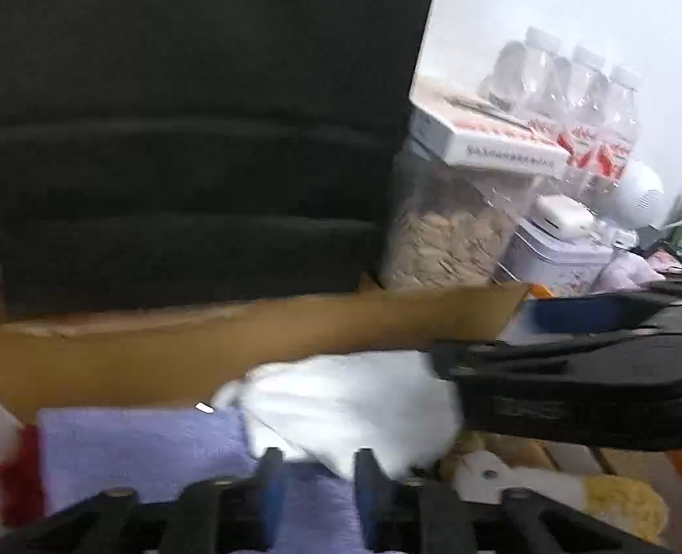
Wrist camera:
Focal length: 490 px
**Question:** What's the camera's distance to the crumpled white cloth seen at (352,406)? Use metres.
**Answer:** ~0.20 metres.

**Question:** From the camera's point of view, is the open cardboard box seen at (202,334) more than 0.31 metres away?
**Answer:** No.

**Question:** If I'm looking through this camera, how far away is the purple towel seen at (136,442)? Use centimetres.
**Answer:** ~17 centimetres.

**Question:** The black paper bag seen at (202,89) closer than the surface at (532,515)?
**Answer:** No.

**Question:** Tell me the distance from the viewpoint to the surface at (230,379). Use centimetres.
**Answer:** ~23 centimetres.

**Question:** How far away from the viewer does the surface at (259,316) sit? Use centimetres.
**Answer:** ~22 centimetres.

